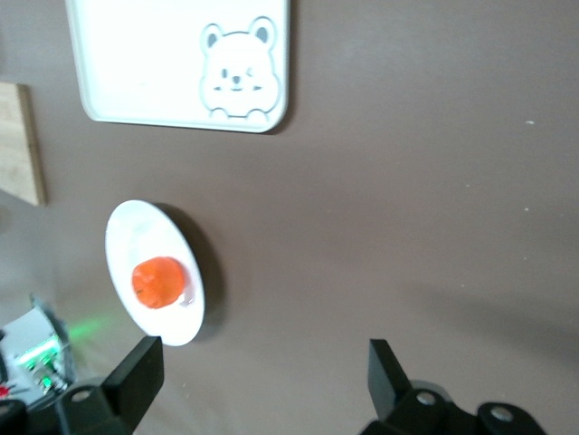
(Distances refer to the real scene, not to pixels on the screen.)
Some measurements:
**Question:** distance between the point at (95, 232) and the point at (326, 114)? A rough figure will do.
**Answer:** 0.52 m.

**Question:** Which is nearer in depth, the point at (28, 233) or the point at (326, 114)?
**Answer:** The point at (326, 114).

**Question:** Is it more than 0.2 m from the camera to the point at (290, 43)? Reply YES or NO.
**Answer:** YES.

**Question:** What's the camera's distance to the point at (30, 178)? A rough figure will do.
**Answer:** 0.71 m.

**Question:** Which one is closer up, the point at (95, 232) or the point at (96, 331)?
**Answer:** The point at (95, 232).

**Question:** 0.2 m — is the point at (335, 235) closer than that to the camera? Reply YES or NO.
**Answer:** NO.

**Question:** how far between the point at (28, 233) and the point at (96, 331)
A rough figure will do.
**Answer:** 0.31 m.

